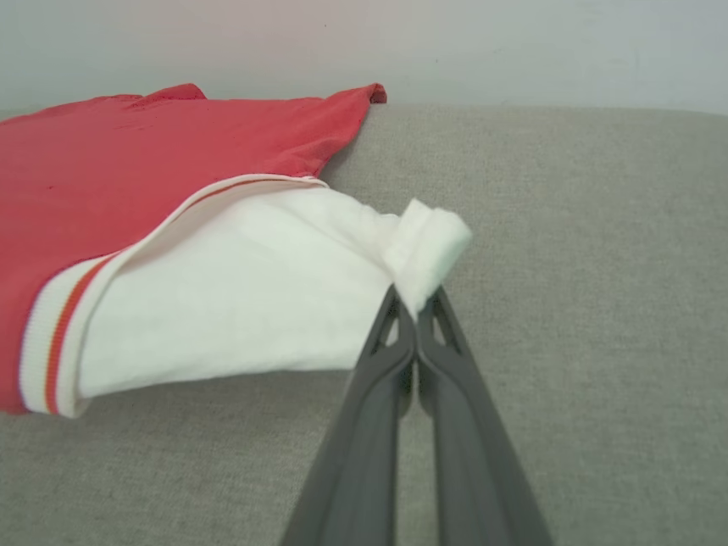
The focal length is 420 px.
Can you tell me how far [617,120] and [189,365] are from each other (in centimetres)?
36.3

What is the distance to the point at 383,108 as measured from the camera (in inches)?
14.45

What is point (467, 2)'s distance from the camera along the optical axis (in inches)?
16.92

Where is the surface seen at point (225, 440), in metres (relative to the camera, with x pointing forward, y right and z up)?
(0.197, -0.063, -0.077)

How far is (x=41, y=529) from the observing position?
188 mm

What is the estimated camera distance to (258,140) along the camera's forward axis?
1.102 feet

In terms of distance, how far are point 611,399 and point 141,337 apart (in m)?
0.209

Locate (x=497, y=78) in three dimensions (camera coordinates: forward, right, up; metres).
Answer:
(0.486, 0.162, 0.239)

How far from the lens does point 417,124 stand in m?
0.343

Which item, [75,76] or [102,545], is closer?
[102,545]

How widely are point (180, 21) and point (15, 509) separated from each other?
52.1cm

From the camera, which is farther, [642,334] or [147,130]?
[147,130]

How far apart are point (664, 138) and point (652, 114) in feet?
0.148

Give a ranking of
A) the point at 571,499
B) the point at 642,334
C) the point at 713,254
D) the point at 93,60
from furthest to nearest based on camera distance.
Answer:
1. the point at 93,60
2. the point at 713,254
3. the point at 642,334
4. the point at 571,499

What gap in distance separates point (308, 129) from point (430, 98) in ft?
0.821

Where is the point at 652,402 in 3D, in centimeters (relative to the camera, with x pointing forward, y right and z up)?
(18.0, 13.6, -6.1)

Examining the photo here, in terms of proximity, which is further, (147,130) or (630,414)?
(147,130)

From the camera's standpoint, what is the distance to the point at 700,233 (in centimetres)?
23.6

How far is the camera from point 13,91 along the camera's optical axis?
0.645m

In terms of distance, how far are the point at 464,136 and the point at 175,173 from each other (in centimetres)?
22.3

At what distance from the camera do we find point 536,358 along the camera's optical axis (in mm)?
199

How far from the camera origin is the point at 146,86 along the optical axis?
593 millimetres

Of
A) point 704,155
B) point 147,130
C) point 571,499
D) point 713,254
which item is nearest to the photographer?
point 571,499
